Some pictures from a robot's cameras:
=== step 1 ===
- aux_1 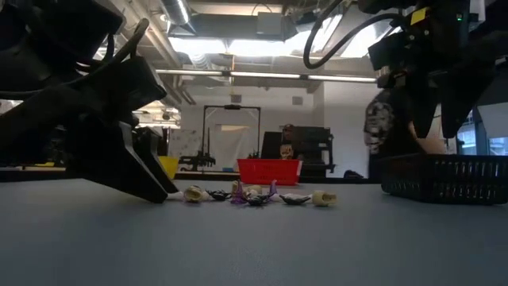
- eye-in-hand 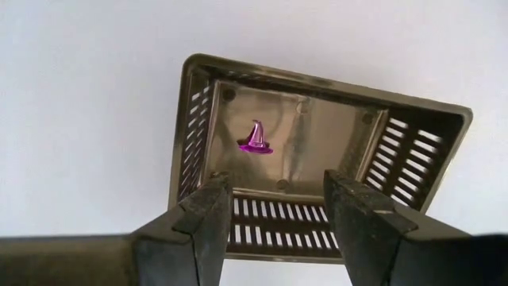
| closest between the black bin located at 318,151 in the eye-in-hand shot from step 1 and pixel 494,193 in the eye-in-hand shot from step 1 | The black bin located at 318,151 in the eye-in-hand shot from step 1 |
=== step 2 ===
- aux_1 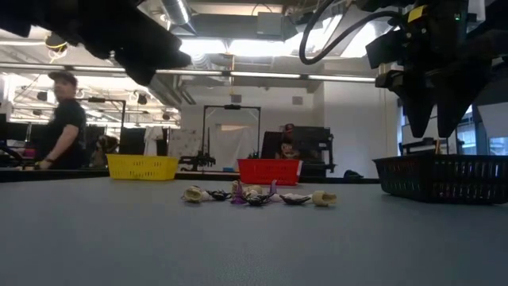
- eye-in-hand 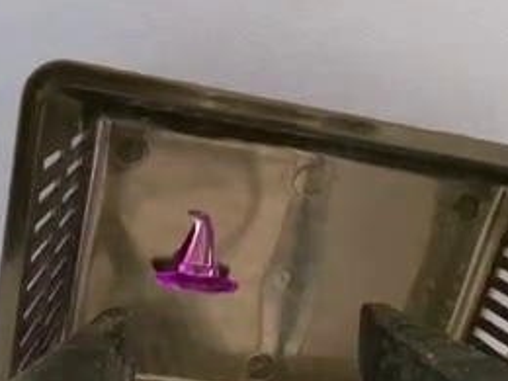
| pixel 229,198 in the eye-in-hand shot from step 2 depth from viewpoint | 0.179 metres |
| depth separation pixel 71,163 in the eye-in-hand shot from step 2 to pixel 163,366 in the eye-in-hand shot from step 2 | 0.040 metres |
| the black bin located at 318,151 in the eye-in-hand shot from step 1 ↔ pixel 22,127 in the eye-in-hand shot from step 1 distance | 0.197 metres |
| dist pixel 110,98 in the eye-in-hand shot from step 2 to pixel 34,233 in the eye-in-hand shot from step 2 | 0.031 metres |
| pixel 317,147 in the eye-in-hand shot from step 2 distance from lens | 0.178 metres |
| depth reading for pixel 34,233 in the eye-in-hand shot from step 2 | 0.124 metres |
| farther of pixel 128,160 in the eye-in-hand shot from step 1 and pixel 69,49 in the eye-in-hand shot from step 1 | Pixel 128,160 in the eye-in-hand shot from step 1 |
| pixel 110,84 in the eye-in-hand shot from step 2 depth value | 0.115 metres |
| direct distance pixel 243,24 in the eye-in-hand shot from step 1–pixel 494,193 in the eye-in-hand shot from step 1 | 0.258 metres |
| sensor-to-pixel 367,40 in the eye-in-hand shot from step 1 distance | 0.170 metres |
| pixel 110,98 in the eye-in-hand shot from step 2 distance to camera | 0.125 metres |
